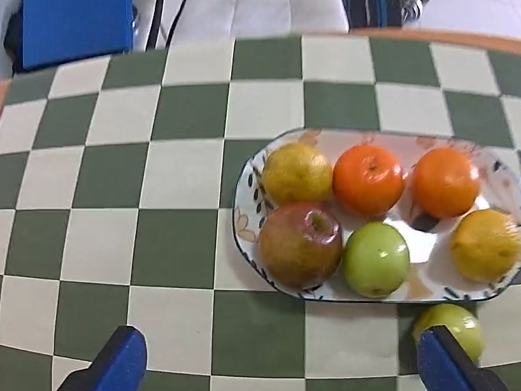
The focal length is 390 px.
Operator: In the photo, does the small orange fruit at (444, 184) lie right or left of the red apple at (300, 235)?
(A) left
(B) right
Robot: (B)
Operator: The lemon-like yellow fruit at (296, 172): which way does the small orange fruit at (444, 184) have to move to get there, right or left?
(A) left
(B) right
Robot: (A)
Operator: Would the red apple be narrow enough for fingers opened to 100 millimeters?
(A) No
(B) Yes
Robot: (B)
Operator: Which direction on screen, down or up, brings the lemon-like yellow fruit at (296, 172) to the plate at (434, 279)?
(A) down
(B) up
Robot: (A)
